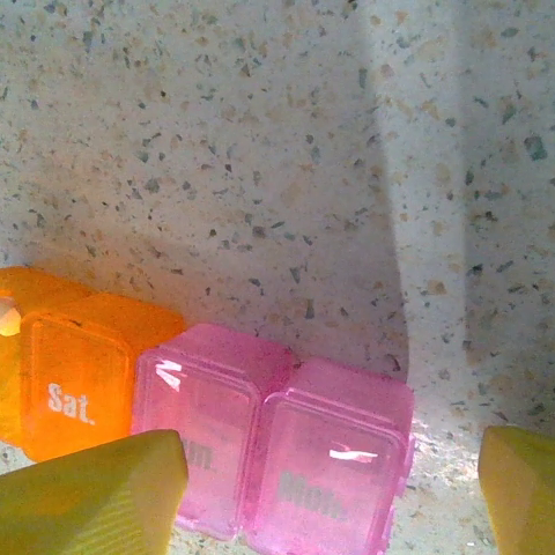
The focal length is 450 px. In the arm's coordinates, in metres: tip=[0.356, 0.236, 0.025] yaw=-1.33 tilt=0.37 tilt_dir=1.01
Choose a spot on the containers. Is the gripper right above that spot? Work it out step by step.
Containers: pixel (264, 434)
Spot straight below the gripper: (329, 450)
Error right in the image ≈ -0.011 m
Error up in the image ≈ 0.006 m
Image right, in the arm's axes = (cos(yaw), sin(yaw)) = (cos(-1.33), sin(-1.33)) = (0.238, -0.971)
Image up, in the arm's axes = (-sin(yaw), cos(yaw)) = (0.971, 0.238)
Move = error right × image right + error up × image up = -0.011 × (0.238, -0.971) + 0.006 × (0.971, 0.238) = (0.003, 0.012) m
Target = tip + move = (0.356, 0.236) + (0.003, 0.012) = (0.359, 0.248) m
Distance to move = √(0.003² + 0.012²) = 0.012 m
Lined up (within 0.02 m)? 0.012 < 0.02, so yes
